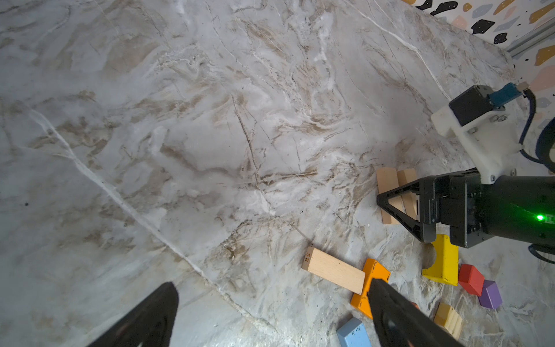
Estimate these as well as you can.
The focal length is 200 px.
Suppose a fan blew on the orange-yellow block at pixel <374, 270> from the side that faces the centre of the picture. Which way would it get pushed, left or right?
right
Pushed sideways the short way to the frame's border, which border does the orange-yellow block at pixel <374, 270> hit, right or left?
right
